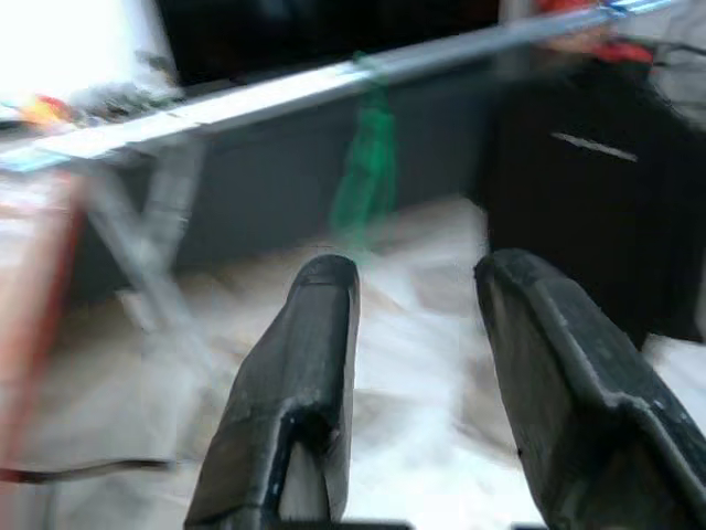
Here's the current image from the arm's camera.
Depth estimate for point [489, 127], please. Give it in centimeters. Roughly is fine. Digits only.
88
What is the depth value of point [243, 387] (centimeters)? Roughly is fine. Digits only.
6
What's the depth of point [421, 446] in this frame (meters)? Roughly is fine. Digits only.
1.01
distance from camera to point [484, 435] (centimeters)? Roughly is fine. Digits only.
102
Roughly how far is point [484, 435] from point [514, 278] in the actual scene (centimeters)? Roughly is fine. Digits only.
106
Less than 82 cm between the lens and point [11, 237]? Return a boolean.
true
